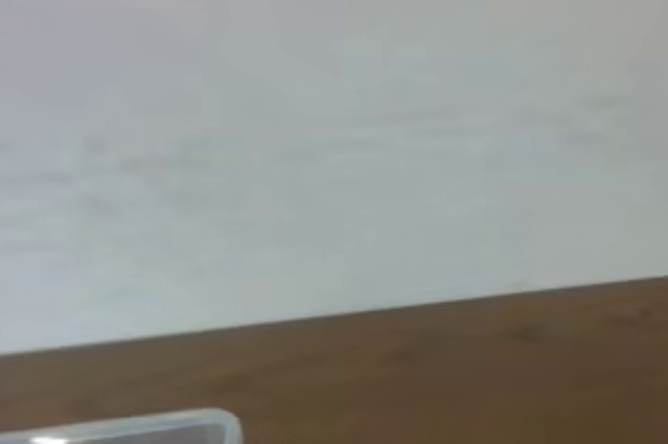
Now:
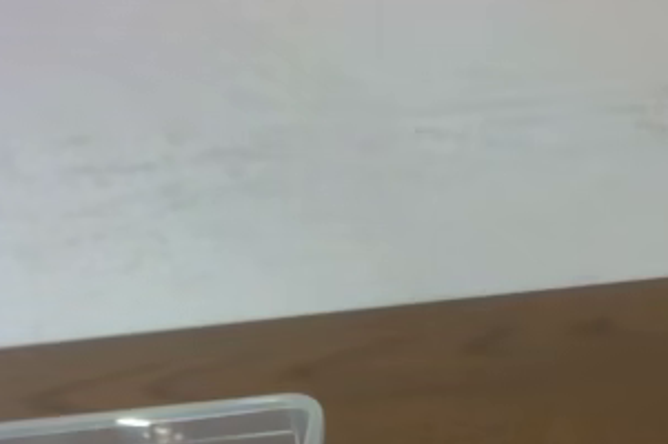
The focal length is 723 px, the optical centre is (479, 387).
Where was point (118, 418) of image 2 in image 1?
[32, 437]
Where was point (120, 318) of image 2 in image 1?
[40, 333]
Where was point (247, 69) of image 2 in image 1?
[167, 78]
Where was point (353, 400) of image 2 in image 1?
[283, 412]
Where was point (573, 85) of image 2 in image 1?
[499, 95]
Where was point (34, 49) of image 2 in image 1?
out of view
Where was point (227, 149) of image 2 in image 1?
[148, 159]
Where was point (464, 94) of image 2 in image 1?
[391, 104]
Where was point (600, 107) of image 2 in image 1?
[526, 117]
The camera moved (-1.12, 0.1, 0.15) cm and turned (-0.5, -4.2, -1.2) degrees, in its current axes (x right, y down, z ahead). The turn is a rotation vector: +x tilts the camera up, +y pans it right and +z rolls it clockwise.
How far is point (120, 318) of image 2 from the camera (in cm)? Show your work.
Same point in image 1: (40, 333)
Lens distortion: small
With the camera's turn undone = (40, 333) rotated by (0.5, 4.2, 1.2) degrees = (111, 321)
Shift in x = 111 − 120 = -9 px, too small to triangulate
Depth ≈ 61.3 cm
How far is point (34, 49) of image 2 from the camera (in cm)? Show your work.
Same point in image 1: out of view, so can't triangulate
Depth ≈ 50.1 cm
